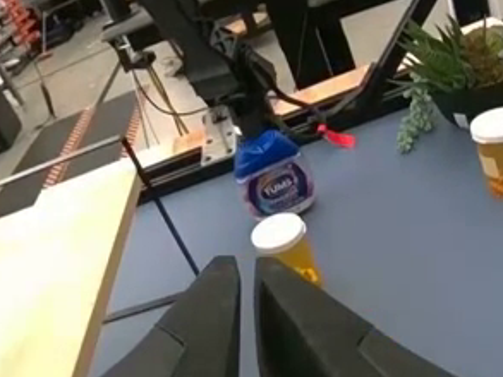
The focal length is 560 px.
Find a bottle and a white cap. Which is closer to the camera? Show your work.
Bottle: at (272, 172), depth ≈ 55.8 cm
White cap: at (502, 125), depth ≈ 45.5 cm
Compare the depths: 45.5 < 55.8
Closer to the camera: white cap
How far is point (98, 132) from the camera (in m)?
3.368
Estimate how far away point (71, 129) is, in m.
3.687
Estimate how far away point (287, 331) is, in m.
0.078
